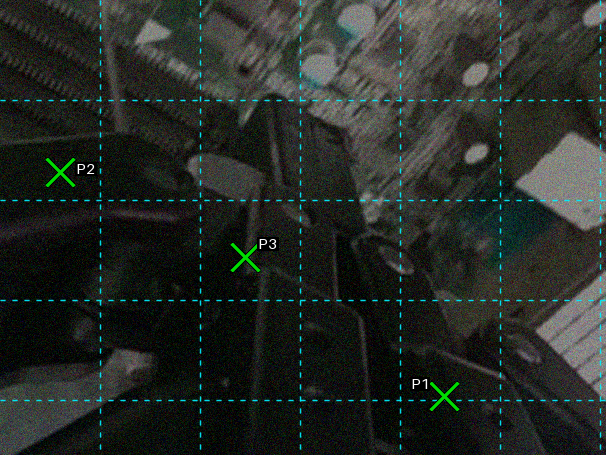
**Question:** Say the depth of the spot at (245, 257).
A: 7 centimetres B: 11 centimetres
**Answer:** B: 11 centimetres

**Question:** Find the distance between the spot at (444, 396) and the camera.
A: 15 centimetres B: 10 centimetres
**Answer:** B: 10 centimetres

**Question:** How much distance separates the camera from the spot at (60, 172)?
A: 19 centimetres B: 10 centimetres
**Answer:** B: 10 centimetres

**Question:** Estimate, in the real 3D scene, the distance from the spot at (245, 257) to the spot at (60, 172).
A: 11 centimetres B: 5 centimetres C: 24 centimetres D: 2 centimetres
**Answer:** D: 2 centimetres

